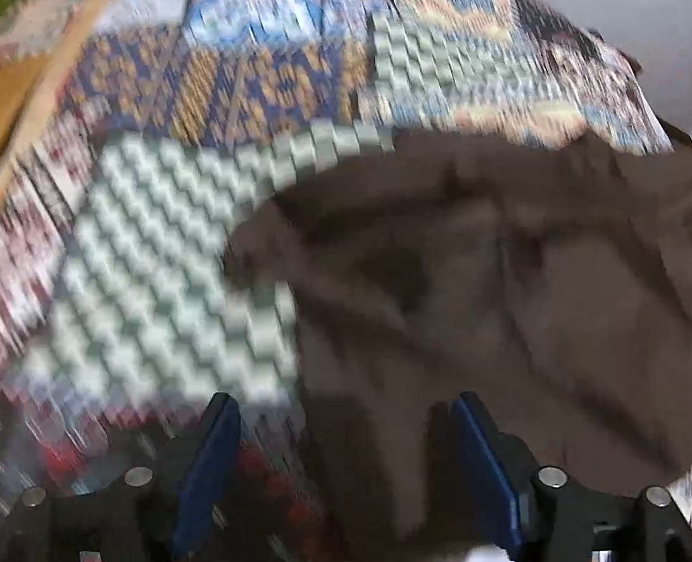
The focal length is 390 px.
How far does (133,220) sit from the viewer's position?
0.745 ft

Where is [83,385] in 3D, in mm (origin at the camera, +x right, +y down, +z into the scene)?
(-125, 48, 149)

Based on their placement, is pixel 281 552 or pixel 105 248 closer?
pixel 281 552

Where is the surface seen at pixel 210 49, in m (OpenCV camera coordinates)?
(-0.123, -0.213, 0.294)

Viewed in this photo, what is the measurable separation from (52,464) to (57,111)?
27.0cm

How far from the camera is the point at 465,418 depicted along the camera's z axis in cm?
9.8

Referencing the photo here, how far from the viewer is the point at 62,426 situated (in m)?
0.13

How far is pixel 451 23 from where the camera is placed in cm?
36.0

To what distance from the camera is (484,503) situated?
3.00 inches

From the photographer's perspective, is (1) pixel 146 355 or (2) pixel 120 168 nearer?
(1) pixel 146 355

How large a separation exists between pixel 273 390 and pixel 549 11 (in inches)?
23.90

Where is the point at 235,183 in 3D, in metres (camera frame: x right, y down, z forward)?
(-0.076, -0.068, 0.256)

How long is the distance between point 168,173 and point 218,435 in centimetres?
21.7

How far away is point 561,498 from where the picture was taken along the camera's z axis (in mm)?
61

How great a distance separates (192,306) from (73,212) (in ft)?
0.38

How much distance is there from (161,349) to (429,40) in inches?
13.53

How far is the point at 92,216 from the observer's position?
8.46 inches

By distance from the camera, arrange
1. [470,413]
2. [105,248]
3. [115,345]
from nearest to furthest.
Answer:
1. [470,413]
2. [115,345]
3. [105,248]

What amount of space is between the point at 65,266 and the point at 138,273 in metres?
0.05

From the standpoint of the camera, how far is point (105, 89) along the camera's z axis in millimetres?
240

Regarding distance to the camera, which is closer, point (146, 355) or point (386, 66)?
point (146, 355)

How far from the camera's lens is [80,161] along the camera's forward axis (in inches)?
8.65

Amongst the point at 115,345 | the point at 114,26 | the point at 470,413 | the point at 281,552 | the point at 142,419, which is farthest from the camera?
the point at 114,26
